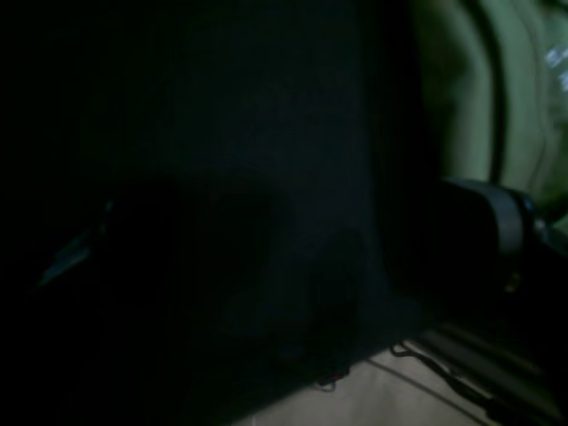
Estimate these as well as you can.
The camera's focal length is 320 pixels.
Operator: I'd like the distance from the camera to the spot at <281, 200>. Give it in cm.
Robot: 13.8cm.
Operator: delta depth the spot at <377, 92> vs the spot at <170, 36>? Give it in cm.
Robot: 2.2cm.
Operator: Estimate the camera's range to the spot at <443, 68>. Give it in cm.
Robot: 14.3cm.
